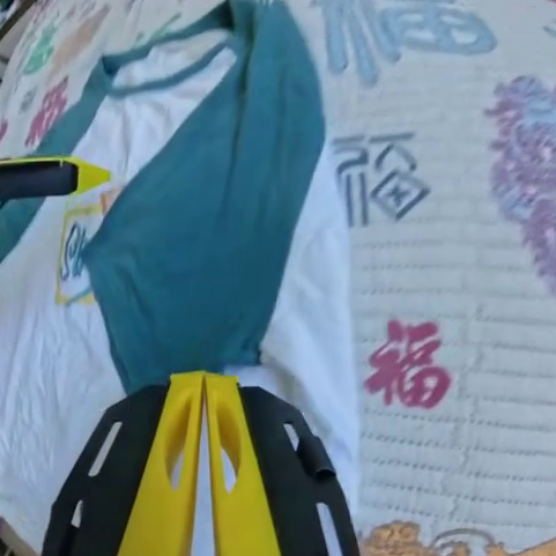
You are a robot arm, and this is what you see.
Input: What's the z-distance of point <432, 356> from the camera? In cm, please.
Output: Approximately 15.2cm.
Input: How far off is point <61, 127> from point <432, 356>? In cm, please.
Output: Approximately 44.9cm.
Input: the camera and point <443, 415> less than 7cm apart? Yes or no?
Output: No.
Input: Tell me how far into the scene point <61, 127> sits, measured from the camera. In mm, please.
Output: Approximately 342mm.
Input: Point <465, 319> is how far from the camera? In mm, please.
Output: Approximately 151mm.
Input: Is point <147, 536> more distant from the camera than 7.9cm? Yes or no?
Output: No.
